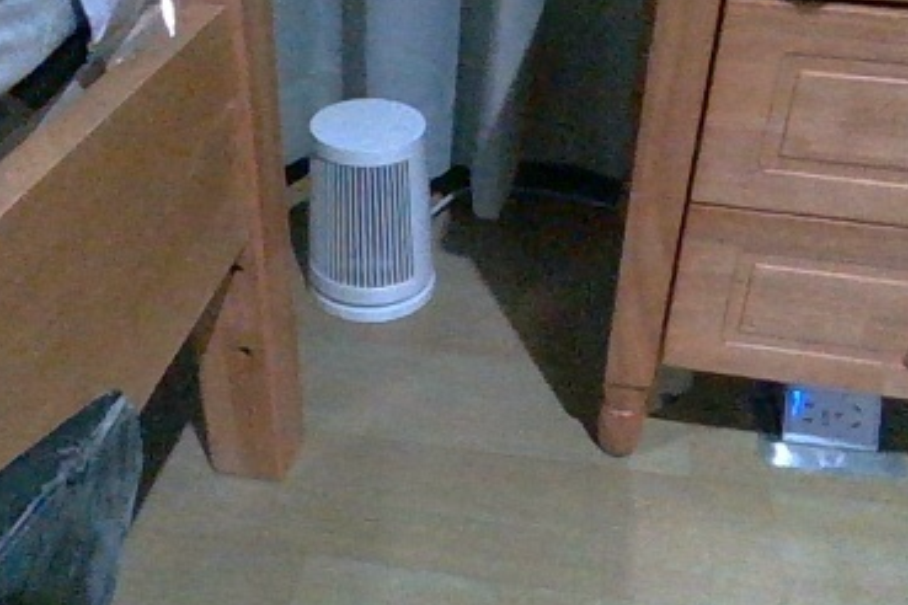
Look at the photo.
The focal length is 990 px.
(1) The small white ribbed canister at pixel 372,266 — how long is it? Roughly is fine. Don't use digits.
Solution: Twenty-two centimetres
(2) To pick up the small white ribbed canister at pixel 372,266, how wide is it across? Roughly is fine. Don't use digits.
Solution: Eleven centimetres
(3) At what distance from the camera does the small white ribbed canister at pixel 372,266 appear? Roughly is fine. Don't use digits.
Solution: Ninety-five centimetres
